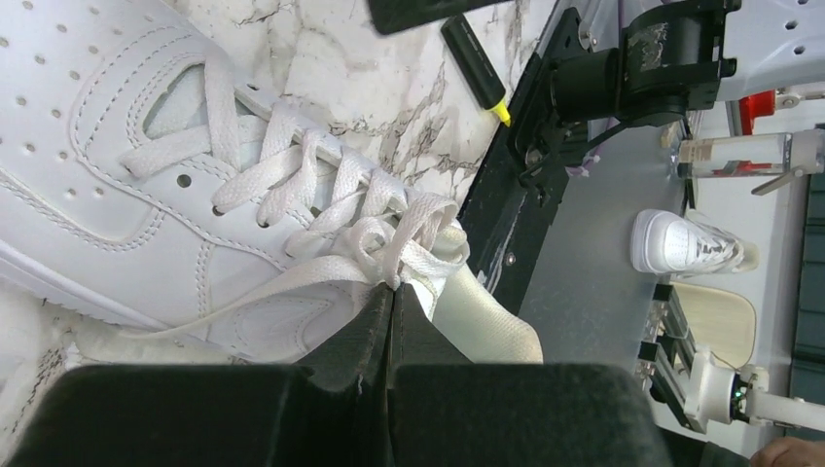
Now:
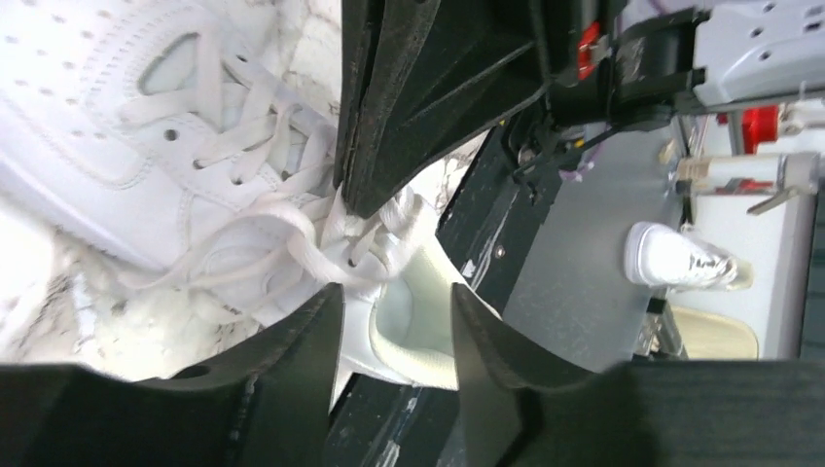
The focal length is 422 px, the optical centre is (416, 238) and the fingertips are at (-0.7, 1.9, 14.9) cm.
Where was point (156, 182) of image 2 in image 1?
[169, 236]
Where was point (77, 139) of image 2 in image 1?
[72, 198]
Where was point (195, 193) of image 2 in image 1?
[215, 242]
